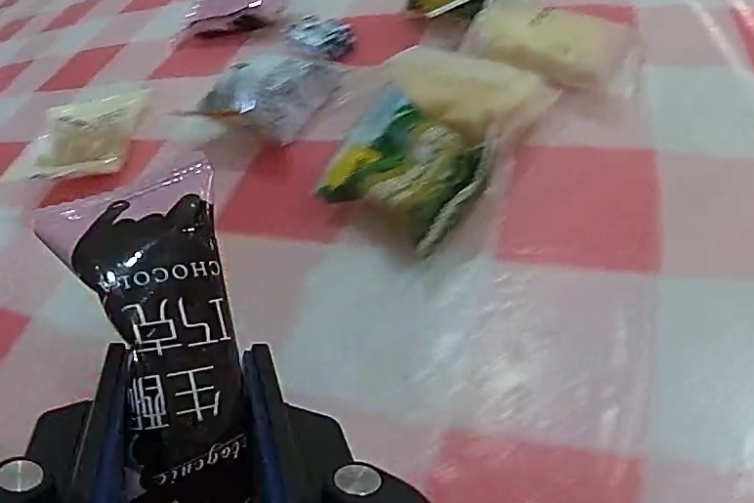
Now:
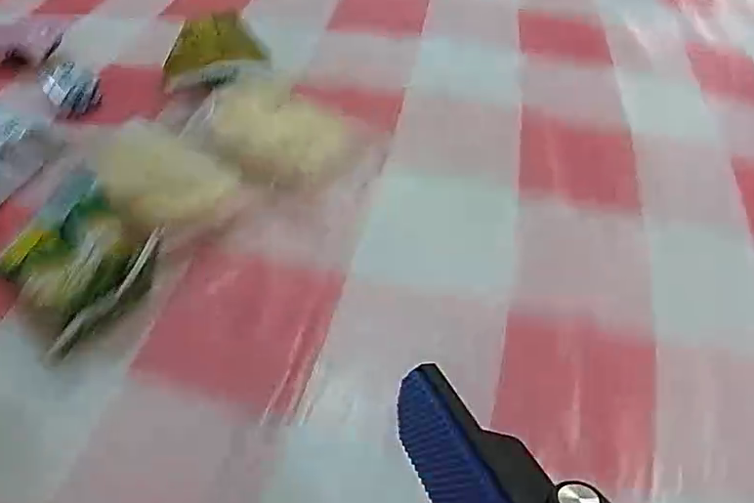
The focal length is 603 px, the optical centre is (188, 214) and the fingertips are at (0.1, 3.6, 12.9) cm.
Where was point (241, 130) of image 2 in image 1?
[516, 42]
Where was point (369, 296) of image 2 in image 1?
[682, 167]
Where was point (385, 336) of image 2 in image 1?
[708, 196]
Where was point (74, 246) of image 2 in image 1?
[406, 156]
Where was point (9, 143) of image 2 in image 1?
[291, 80]
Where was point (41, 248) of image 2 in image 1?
[367, 164]
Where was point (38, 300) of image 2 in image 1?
[392, 204]
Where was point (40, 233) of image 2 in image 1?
[358, 153]
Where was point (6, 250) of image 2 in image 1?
[326, 173]
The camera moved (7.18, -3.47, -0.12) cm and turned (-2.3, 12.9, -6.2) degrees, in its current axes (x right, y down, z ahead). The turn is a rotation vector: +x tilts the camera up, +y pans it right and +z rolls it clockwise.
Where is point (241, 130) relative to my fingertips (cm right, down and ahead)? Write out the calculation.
In image 1: (516, 42)
Lens distortion: too large to triangulate
Estimated depth ≈ 23.5 cm
Right of the camera = (x - centre x) × depth / focal length = (241 - 188) × 23.5 / 603 = 2.1 cm
Down from the camera = (y - centre y) × depth / focal length = (130 - 214) × 23.5 / 603 = -3.3 cm
From the fingertips = (right, down, depth) - fingertips = (2.1, -3.3, 23.5) - (0.1, 3.6, 12.9) = (2.0, -6.9, 10.6) cm
Would the fingertips close on that exact spot? no
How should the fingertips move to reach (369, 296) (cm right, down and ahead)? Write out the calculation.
In image 1: (682, 167)
Lens distortion: too large to triangulate
Estimated depth ≈ 18.9 cm
Right of the camera ≈ 5.9 cm
Down from the camera ≈ 2.7 cm
From the fingertips = (right, down, depth) - fingertips = (5.9, 2.7, 18.9) - (0.1, 3.6, 12.9) = (5.8, -0.9, 6.0) cm
Would the fingertips close on that exact spot? no
